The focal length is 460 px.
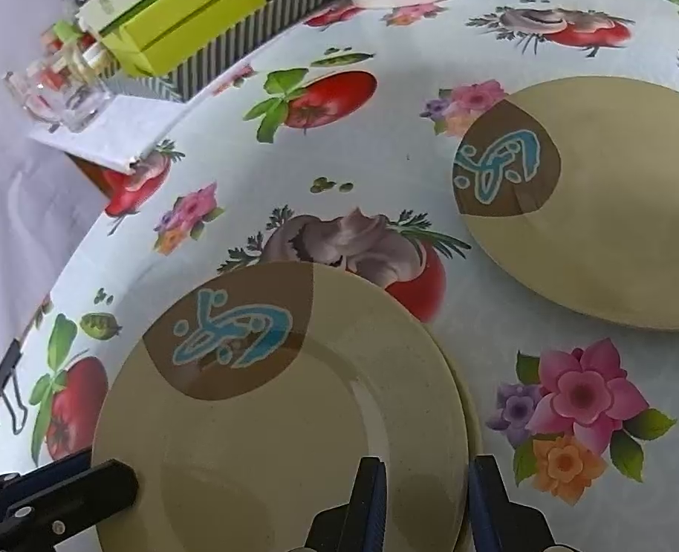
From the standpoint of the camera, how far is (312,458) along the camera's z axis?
0.145m

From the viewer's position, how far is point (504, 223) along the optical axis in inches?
6.41

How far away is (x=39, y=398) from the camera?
0.256 m

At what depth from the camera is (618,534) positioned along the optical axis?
0.101 meters

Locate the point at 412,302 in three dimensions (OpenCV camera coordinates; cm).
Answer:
(2.9, 1.0, 17.8)

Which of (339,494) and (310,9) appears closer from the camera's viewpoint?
(339,494)

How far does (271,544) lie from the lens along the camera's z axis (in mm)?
135

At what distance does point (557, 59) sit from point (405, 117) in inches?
4.17

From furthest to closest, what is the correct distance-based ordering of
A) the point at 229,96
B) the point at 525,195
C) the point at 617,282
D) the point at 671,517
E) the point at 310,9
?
the point at 310,9, the point at 229,96, the point at 525,195, the point at 617,282, the point at 671,517

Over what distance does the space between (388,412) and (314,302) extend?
5.0 cm

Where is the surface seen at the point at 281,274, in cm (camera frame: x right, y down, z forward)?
(-2.2, -0.1, 17.4)

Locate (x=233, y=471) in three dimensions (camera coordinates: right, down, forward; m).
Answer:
(-0.041, 0.070, 0.155)

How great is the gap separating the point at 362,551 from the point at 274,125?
280 millimetres

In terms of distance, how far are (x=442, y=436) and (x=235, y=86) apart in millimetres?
349

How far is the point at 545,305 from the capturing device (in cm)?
15.4

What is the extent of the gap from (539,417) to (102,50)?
2.555ft

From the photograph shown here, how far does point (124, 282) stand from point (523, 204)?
0.236 meters

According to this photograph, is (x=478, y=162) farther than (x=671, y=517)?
Yes

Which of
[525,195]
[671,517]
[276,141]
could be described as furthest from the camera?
[276,141]

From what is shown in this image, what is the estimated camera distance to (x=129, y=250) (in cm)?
29.2

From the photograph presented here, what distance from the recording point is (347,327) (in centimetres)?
15.5

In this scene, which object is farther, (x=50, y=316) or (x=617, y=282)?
(x=50, y=316)

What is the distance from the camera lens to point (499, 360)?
15.0 centimetres
